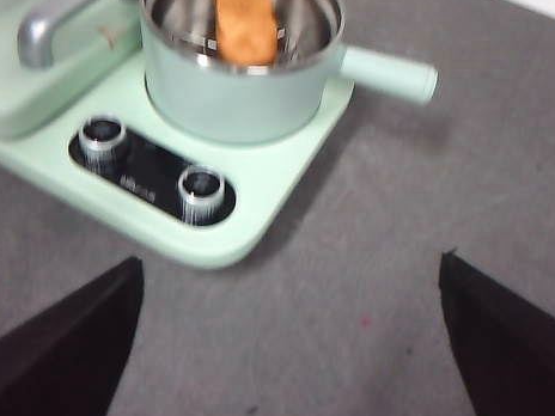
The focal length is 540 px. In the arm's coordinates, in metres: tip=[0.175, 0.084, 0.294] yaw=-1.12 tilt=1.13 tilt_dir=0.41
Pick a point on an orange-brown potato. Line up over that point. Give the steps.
Orange-brown potato: at (246, 16)
Spot straight below the gripper: below the picture
Error right in the picture ≈ -0.022 m
Error up in the picture ≈ 0.290 m
Picture right, in the arm's axes = (cos(yaw), sin(yaw)) = (cos(-1.12), sin(-1.12)) = (0.436, -0.900)
Picture up, in the arm's axes = (-sin(yaw), cos(yaw)) = (0.900, 0.436)
Move = error right × picture right + error up × picture up = -0.022 × (0.436, -0.900) + 0.290 × (0.900, 0.436) = (0.251, 0.146) m
Goal = tip + move = (0.175, 0.084) + (0.251, 0.146) = (0.426, 0.230) m
Distance to move = √(0.251² + 0.146²) = 0.290 m
Already lined up (within 0.02 m)? 0.290 ≥ 0.02, so no
